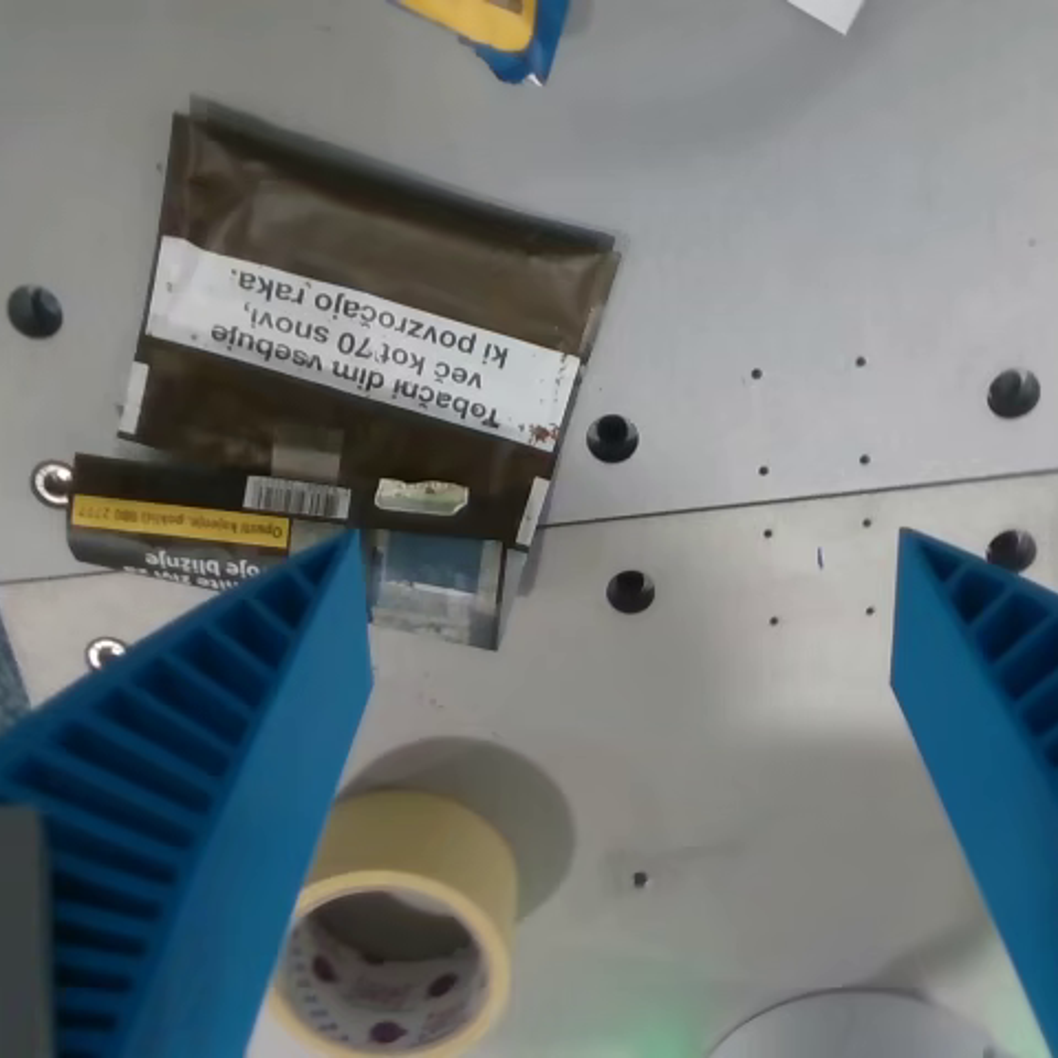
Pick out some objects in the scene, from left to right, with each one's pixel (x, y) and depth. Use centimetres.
white paper piece: [360, 344]; 45.1 cm
brown tobacco pouch: [402, 322]; 44.8 cm
yellow masking tape roll: [437, 862]; 49.2 cm

